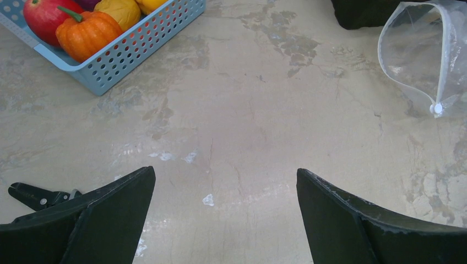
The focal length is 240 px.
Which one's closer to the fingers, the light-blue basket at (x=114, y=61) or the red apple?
The light-blue basket
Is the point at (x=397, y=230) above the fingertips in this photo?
No
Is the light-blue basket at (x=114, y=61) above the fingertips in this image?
Yes
